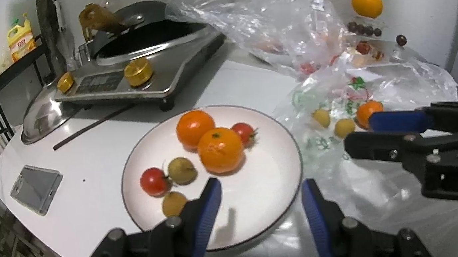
> Please determine how far apart the small yellow fruit at (320, 115) and the plate at (259, 193) are. In mm, please. Tell me briefly.
131mm
> If you measured from the camera, would the small yellow fruit at (320, 115) or the plate be closer? Answer in a sentence.
The plate is the nearer one.
> the orange at (221, 148) how wide
In mm, please. Tell me briefly.
Close to 43mm.
